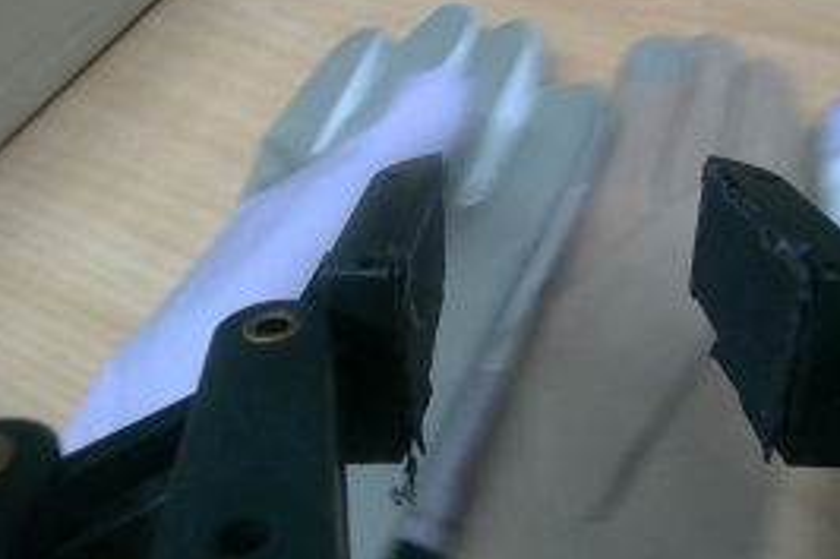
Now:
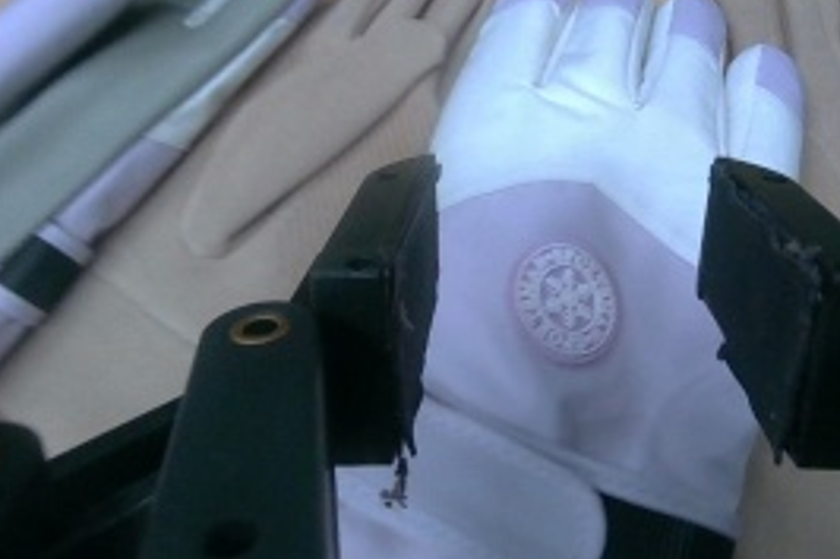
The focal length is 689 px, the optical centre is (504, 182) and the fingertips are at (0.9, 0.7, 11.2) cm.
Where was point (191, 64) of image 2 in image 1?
[499, 263]
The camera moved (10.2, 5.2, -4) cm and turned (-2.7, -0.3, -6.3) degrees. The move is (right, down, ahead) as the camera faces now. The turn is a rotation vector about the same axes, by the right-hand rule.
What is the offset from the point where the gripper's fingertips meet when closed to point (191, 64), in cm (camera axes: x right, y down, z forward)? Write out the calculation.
Match in image 1: (499, 263)
Lens distortion: small
Corrected for the turn = (499, 263) rotated by (2.7, 0.3, 6.3) degrees = (496, 229)
Disparity in x = 496 - 191 = 305 px
Pixels from centre = 496 - 504 = -8 px
Depth = (focal length * move right - pixels from centre * move ahead) / disparity = (689 * 10.2 - (-8) * (-4)) / 305 = (7027.8 - 32) / 305 = 6995.8 / 305 = 22.9 cm
Right of the camera = (x - centre x) * depth / focal length = (191 - 504) * 22.9 / 689 = -10.4 cm
Down from the camera = (y - centre y) * depth / focal length = (64 - 182) * 22.9 / 689 = -3.9 cm
From the fingertips = (right, down, depth) - fingertips = (-10.4, -3.9, 22.9) - (0.9, 0.7, 11.2) = (-11.3, -4.6, 11.7) cm
Between the fingers? no
